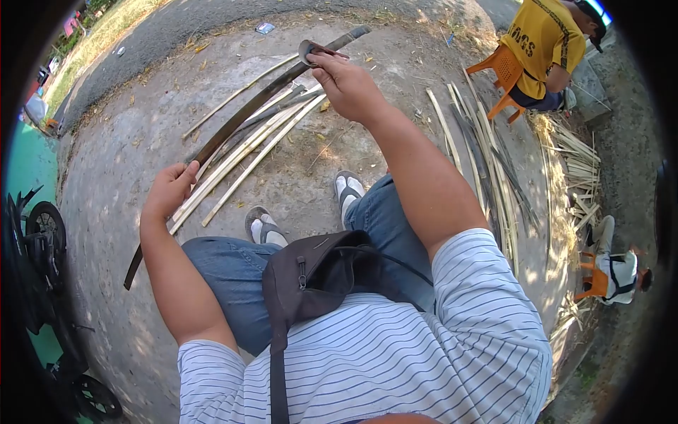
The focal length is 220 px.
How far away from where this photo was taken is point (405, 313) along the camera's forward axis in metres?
0.259

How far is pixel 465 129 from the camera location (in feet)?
2.703

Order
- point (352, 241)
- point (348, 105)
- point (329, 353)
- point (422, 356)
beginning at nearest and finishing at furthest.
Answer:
point (422, 356)
point (329, 353)
point (348, 105)
point (352, 241)

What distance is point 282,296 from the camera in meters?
0.275

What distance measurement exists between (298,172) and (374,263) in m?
0.495

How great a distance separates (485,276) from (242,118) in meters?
0.411

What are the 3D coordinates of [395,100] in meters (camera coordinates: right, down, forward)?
(0.241, -0.507, 0.832)

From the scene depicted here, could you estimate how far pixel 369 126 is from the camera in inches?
11.56

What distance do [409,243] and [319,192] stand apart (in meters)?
0.458

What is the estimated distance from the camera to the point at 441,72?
88.8 centimetres

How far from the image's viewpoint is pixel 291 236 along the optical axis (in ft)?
2.387

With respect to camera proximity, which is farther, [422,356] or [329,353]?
[329,353]

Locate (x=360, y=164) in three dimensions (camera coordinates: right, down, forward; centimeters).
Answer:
(7.5, -19.0, 78.7)

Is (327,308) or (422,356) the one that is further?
(327,308)

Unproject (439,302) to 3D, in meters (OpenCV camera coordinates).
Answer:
(0.127, 0.109, 0.241)

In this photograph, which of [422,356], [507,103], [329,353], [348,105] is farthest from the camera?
[507,103]

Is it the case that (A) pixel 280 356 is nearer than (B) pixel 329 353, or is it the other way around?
(A) pixel 280 356

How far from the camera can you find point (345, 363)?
214 millimetres

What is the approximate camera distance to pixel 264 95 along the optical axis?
12.02 inches

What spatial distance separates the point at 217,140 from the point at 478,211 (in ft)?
1.362

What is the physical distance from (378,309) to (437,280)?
9.2 centimetres

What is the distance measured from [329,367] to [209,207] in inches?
26.64

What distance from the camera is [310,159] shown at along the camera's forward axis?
75.8cm
